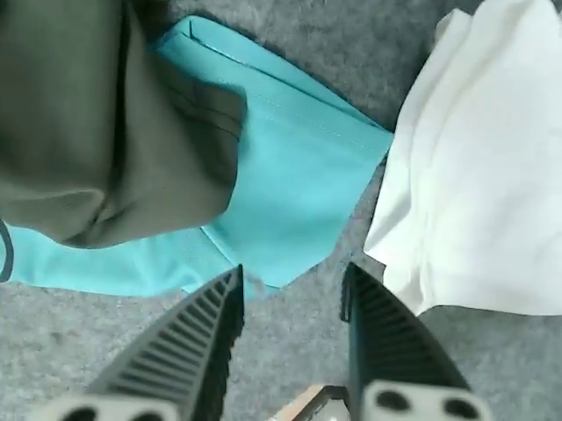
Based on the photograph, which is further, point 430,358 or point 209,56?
point 209,56

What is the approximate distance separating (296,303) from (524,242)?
128mm

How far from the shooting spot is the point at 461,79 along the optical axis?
0.181 metres

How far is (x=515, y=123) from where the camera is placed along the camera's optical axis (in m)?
0.191

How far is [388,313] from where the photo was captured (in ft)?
0.335

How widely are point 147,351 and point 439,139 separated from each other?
6.25 inches

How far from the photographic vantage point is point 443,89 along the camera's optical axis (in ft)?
0.595

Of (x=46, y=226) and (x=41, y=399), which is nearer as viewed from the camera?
(x=46, y=226)

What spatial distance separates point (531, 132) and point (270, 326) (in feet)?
0.560

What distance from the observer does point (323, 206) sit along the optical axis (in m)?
0.196

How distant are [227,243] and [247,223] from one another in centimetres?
1.3

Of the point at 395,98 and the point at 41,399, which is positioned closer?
the point at 395,98

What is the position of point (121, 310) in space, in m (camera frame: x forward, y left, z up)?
(0.227, 0.090, -0.056)

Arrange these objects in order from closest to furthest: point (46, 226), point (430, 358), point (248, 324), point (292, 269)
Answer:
point (430, 358), point (46, 226), point (292, 269), point (248, 324)

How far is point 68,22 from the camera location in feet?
0.431

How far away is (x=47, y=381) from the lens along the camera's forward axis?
244 mm

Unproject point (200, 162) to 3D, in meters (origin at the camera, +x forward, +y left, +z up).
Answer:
(0.155, 0.031, 0.019)

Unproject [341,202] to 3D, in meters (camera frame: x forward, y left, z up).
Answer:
(0.196, -0.031, 0.005)

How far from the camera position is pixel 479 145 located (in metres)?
0.193

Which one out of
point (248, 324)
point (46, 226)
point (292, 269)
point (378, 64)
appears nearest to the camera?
point (46, 226)

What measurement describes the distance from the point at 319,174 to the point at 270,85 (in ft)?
0.155

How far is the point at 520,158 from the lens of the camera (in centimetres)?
19.7

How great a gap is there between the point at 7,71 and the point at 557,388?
347 mm
